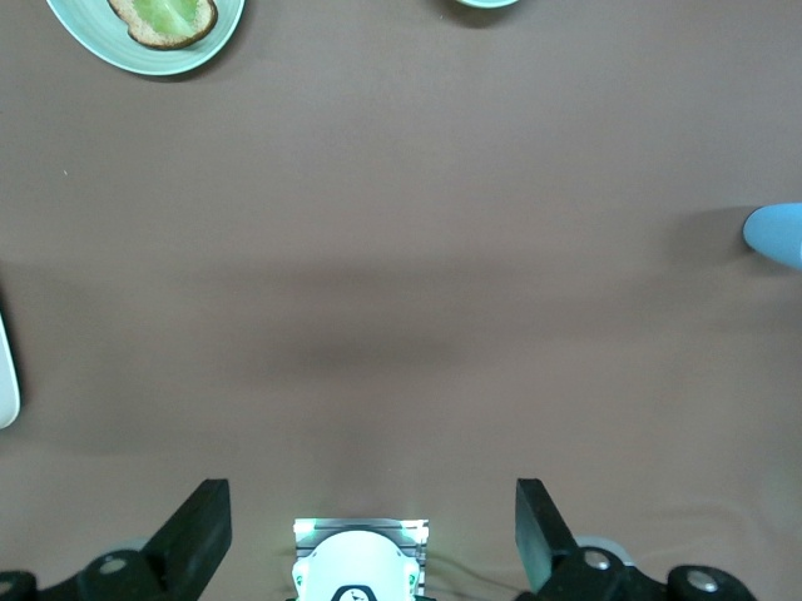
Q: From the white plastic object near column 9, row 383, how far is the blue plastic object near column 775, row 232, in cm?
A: about 93.3 cm
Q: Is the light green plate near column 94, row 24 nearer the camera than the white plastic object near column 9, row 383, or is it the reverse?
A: the light green plate
